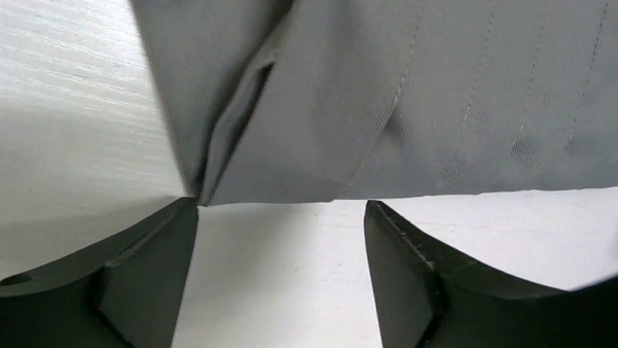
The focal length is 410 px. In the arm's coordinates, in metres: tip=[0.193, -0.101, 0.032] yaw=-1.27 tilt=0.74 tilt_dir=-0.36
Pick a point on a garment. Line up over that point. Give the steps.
Garment: at (366, 55)
Going straight down, the gripper lands at: (263, 194)
Gap right in the picture ≈ 0.036 m
Gap up in the picture ≈ 0.054 m
Picture right, in the arm's axes = (cos(yaw), sin(yaw)) = (cos(-1.27), sin(-1.27)) = (0.296, -0.955)
Picture up, in the arm's axes = (-sin(yaw), cos(yaw)) = (0.955, 0.296)
Move = gap right × picture right + gap up × picture up = 0.036 × (0.296, -0.955) + 0.054 × (0.955, 0.296) = (0.062, -0.018) m
Target = tip + move = (0.193, -0.101) + (0.062, -0.018) = (0.255, -0.119) m
Length of the move = √(0.062² + (-0.018)²) = 0.065 m
Lined up before the move (within 0.02 m)? 0.065 ≥ 0.02, so no
